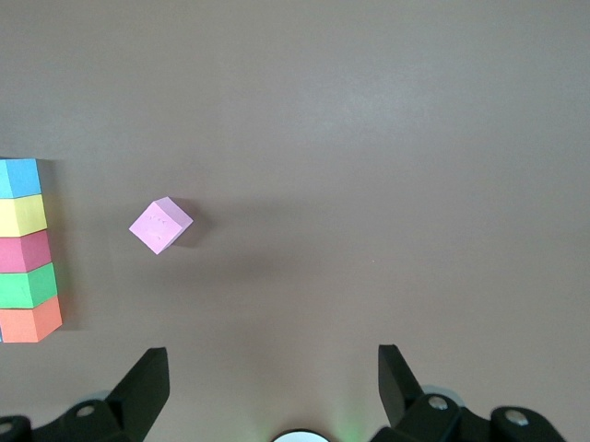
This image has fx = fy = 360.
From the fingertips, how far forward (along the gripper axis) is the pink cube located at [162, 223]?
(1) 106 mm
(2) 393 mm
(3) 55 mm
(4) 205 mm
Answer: 2
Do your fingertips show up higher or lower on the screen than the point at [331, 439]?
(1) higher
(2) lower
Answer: 1
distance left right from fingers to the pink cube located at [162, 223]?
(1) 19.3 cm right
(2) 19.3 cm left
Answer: 2
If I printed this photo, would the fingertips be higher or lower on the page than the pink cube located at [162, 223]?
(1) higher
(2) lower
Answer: 2
